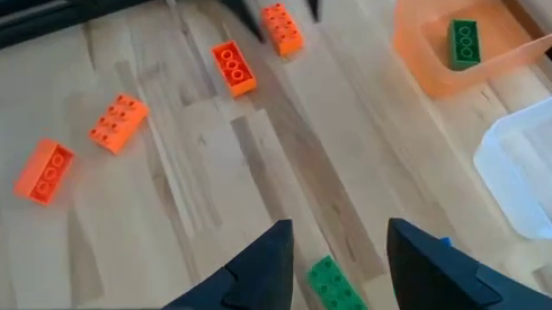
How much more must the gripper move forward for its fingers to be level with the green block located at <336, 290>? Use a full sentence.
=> Counting only the direction the gripper points, the green block located at <336, 290> is ahead of the jaw tips by 191 millimeters.
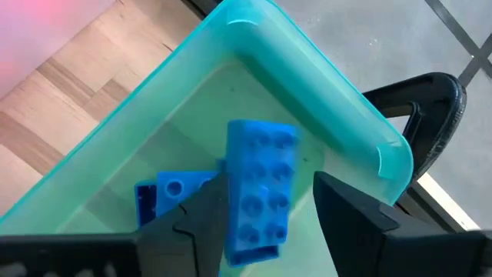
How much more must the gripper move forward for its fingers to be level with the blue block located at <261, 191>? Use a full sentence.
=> Counting only the direction the gripper points, the blue block located at <261, 191> is ahead of the jaw tips by 5 millimeters.
